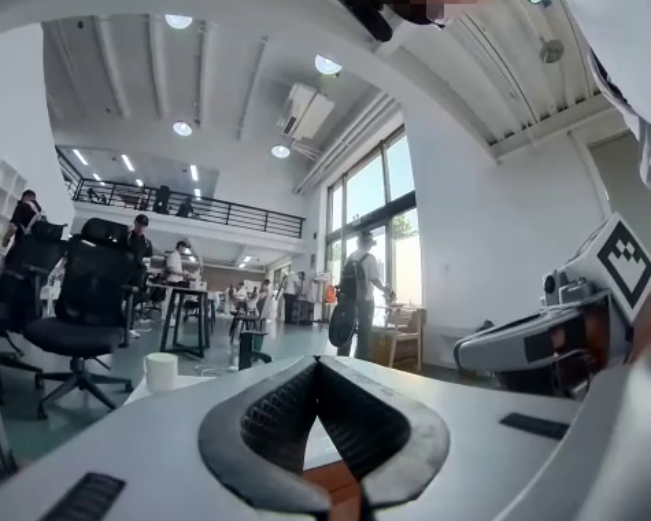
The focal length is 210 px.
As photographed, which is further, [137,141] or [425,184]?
[137,141]

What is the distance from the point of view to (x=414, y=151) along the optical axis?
3.718 meters

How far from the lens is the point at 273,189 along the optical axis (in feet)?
25.581

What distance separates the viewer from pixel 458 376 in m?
2.133

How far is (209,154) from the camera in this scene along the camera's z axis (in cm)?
642.4

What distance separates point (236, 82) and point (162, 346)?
696.9 centimetres

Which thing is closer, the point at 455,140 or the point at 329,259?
the point at 455,140

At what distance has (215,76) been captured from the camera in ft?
14.172

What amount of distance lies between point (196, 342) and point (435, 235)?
4101mm

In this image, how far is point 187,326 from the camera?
140.80 inches

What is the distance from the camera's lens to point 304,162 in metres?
8.124

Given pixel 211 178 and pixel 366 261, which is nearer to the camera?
pixel 366 261

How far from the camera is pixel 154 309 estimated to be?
14.460ft

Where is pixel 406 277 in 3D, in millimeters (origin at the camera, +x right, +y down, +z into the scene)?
(1662, 355, 4101)

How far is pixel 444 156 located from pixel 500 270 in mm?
2113

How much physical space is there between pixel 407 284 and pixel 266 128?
22.733 ft

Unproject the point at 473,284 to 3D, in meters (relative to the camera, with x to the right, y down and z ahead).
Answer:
(2.066, 0.341, 2.550)
